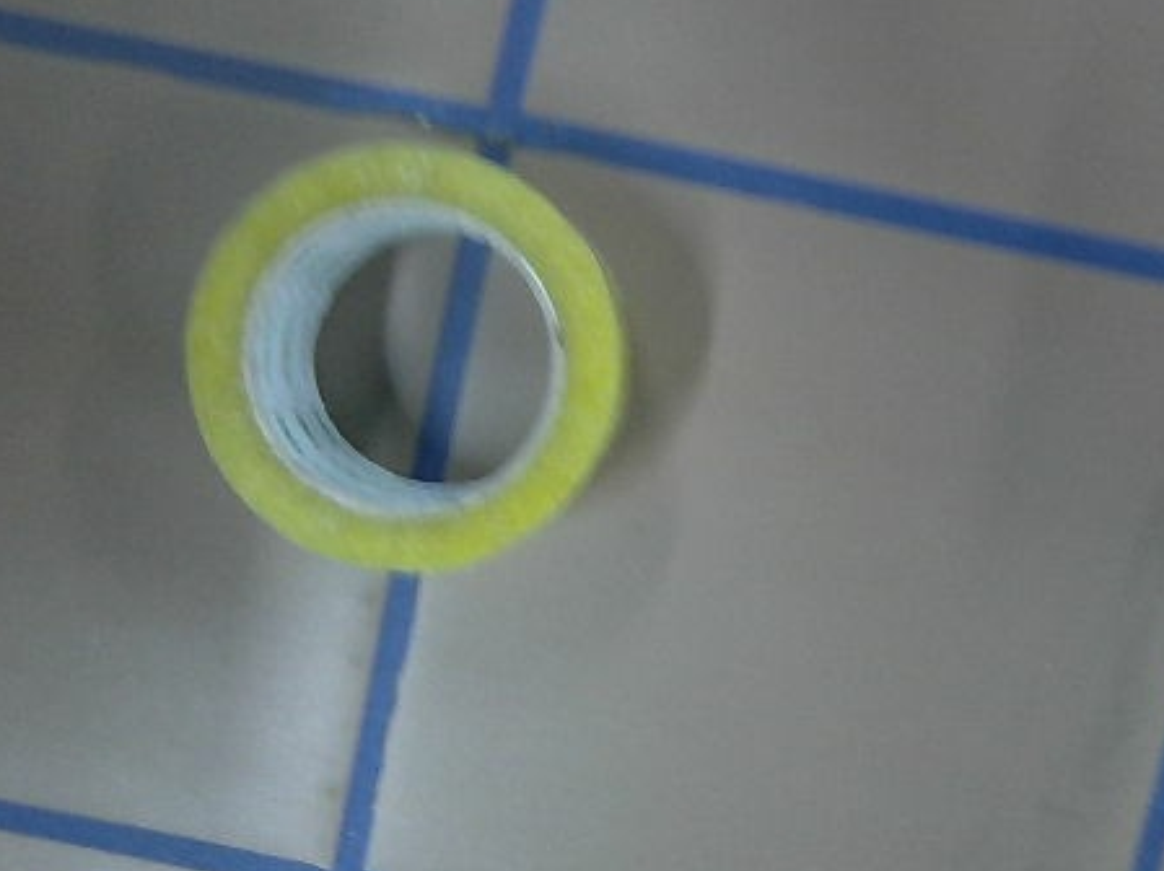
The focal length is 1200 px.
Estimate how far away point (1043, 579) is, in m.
0.361
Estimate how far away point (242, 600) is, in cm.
36.7
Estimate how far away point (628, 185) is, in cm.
34.8
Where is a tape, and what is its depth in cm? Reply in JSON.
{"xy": [338, 211], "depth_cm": 30.2}
